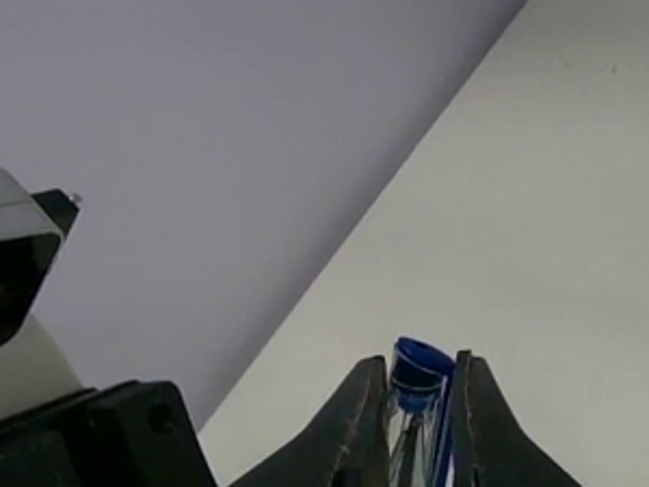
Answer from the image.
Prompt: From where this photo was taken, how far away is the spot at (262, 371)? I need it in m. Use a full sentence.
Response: The distance between the lens and the spot at (262, 371) is 0.711 m.

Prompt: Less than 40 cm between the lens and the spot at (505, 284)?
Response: No.

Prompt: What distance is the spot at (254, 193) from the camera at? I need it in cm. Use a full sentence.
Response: The spot at (254, 193) appears at a camera distance of 74.5 cm.

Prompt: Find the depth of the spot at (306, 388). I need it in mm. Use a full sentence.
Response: The z-distance from the camera to the spot at (306, 388) is 651 mm.

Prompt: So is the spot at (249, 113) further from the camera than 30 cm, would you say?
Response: Yes.

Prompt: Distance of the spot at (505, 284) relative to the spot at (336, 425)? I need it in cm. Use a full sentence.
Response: The real-world distance between the spot at (336, 425) and the spot at (505, 284) is approximately 46.6 cm.

